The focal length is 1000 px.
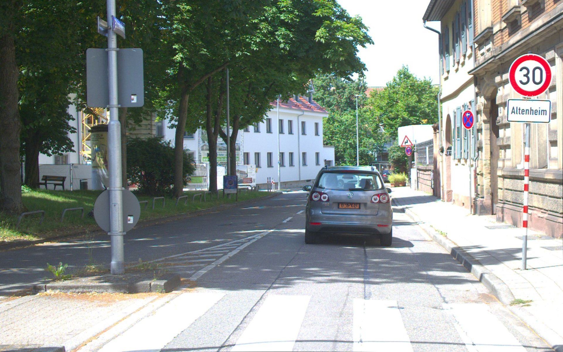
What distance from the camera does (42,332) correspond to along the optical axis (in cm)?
936

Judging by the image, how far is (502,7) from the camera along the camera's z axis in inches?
1052

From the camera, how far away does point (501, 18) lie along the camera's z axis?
87.8 feet

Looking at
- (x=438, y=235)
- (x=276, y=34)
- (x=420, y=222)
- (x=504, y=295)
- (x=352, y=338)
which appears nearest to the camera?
(x=352, y=338)

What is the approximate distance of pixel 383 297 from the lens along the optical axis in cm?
1256

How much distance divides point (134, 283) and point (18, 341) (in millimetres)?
3413

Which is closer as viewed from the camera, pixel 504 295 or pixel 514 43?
pixel 504 295

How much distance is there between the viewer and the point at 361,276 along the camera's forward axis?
1467 cm

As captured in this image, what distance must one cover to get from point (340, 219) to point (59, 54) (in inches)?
453

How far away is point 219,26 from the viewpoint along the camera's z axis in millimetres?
39605

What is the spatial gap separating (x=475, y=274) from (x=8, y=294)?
6971mm

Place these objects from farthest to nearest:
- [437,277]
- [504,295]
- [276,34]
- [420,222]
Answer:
[276,34], [420,222], [437,277], [504,295]

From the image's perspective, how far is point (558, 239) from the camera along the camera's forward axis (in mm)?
20010

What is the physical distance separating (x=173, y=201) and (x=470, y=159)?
13.0 m

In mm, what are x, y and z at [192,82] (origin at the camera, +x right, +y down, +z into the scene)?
(-3903, -3988, 44968)

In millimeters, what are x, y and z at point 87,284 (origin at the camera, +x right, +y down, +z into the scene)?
(-2318, 1349, 12146)

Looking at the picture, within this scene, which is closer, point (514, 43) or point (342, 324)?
point (342, 324)

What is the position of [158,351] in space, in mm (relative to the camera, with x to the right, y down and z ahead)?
(-1009, 1479, 8366)

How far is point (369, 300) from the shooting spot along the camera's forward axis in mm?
12151

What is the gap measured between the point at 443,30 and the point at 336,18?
4.76 meters

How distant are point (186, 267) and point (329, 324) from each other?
5819mm

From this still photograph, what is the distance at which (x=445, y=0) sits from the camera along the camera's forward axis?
37593mm

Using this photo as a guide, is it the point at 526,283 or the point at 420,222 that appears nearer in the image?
the point at 526,283
